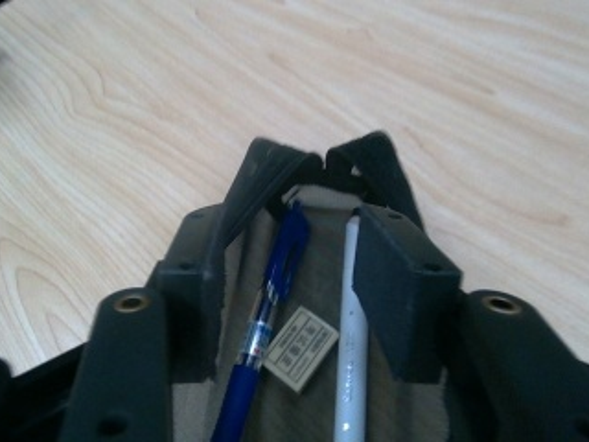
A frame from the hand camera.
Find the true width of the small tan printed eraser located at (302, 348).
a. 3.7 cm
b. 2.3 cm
b. 2.3 cm
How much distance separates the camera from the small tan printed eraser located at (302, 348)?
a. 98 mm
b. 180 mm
b. 180 mm
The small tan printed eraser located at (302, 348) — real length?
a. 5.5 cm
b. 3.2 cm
b. 3.2 cm
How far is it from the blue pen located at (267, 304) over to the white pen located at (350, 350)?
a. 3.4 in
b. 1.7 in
b. 1.7 in
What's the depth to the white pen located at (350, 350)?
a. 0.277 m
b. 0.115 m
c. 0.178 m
c. 0.178 m
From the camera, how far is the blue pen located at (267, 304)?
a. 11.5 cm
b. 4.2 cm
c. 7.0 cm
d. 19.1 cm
d. 19.1 cm
